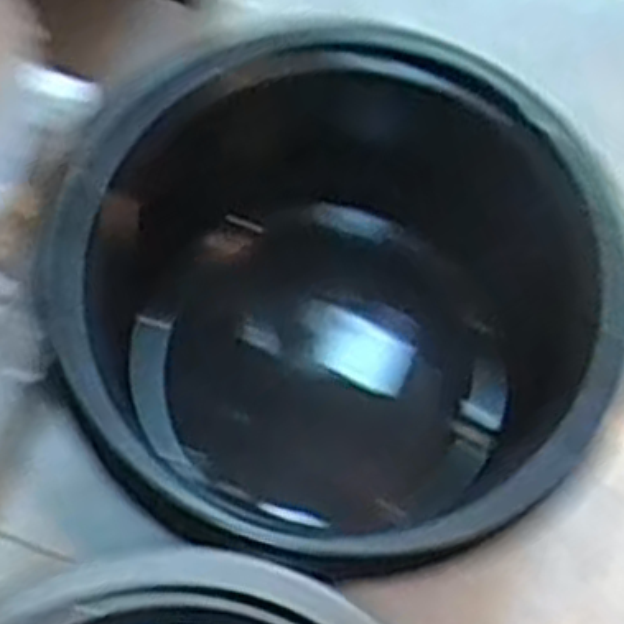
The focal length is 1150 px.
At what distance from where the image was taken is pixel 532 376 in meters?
0.719

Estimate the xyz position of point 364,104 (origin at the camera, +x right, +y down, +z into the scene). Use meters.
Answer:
(0.036, -0.142, 0.809)

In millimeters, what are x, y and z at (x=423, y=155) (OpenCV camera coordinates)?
(75, -104, 787)

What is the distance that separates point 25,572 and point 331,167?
36.1cm

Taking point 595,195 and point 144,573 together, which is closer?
point 144,573

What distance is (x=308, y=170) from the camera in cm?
86.5

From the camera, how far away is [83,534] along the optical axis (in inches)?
30.19

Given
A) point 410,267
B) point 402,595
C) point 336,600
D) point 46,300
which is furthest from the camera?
point 410,267

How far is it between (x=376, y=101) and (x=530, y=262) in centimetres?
16.6

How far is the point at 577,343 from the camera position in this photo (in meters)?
0.672

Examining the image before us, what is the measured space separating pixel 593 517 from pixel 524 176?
234 millimetres

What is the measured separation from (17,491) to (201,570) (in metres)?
0.213

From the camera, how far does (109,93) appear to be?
69.0cm

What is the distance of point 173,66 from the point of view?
27.73 inches

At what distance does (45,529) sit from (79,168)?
0.834ft

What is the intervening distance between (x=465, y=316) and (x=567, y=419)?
13.9 centimetres

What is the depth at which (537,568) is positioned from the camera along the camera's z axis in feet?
2.461

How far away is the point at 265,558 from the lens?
1.919 ft

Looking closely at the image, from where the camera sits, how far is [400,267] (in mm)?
833

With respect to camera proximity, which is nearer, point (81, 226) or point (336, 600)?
point (336, 600)

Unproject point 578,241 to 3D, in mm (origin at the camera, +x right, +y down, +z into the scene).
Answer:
(152, -40, 670)

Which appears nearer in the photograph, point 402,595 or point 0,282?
point 0,282

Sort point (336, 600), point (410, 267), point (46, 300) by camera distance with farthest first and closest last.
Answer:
point (410, 267), point (46, 300), point (336, 600)
